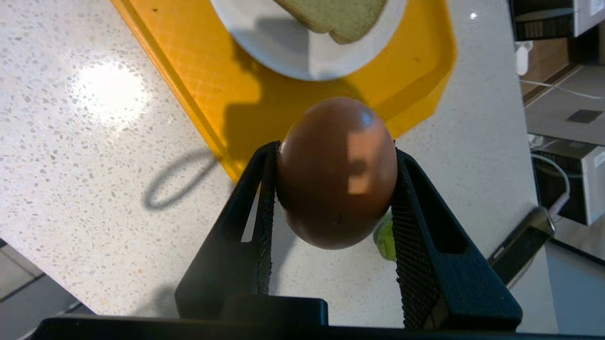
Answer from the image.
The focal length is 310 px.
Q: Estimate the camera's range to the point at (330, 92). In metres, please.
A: Approximately 0.331 metres.
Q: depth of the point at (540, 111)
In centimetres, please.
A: It's roughly 145.9 centimetres from the lens.
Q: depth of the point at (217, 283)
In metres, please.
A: That's 0.071 metres.
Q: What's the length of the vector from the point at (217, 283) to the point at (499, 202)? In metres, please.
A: roughly 0.512 metres
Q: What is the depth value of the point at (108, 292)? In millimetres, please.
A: Looks like 303 millimetres.
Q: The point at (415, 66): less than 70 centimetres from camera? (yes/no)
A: Yes.
